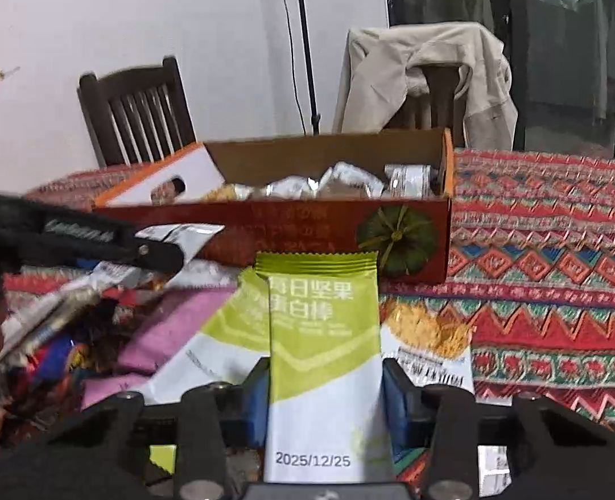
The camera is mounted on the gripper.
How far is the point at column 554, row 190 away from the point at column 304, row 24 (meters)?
They're about 1.455 m apart.

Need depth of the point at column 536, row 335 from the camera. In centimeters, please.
About 23.7 cm.

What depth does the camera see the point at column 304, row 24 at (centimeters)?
Its depth is about 157.3 cm.

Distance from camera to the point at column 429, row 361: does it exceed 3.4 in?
yes

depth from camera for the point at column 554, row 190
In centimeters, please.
It's roughly 44.2 cm from the lens.

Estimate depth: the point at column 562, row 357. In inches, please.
The camera is 8.5 in from the point at column 562, row 357.

